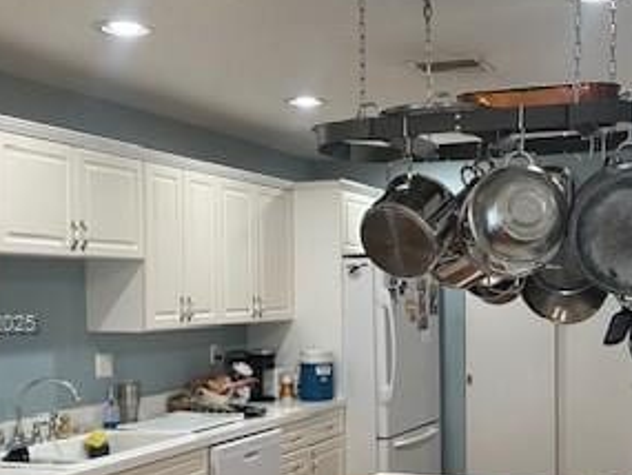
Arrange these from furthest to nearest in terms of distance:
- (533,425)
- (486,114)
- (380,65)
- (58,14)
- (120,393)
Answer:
(533,425), (120,393), (380,65), (58,14), (486,114)

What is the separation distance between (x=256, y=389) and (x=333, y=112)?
161cm

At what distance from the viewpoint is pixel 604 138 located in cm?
254

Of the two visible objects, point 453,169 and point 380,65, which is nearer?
point 380,65

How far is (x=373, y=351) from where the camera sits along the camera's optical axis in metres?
5.51

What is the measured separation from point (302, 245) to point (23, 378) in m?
1.88

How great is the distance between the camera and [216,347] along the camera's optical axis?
5548 millimetres

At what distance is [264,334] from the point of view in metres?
5.75

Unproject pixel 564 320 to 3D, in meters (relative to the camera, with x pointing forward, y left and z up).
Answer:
(2.75, -0.71, -0.24)

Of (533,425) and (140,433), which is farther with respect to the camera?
(533,425)

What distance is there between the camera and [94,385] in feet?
15.2

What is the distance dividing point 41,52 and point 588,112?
7.45 feet

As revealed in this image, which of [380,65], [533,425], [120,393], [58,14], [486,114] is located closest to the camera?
[486,114]

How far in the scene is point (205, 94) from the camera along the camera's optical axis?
462 centimetres

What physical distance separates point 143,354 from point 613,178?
3.15 m

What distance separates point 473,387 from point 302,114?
230 cm

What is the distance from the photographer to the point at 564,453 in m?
6.08

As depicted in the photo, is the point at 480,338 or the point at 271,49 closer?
the point at 271,49

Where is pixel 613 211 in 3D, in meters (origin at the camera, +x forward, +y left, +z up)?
(2.33, -0.72, 0.06)

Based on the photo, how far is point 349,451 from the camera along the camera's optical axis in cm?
555

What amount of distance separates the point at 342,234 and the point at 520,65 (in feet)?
6.06

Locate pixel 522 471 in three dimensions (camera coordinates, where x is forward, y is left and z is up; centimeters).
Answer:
(617, -133, -151)

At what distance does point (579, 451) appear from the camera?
603 cm
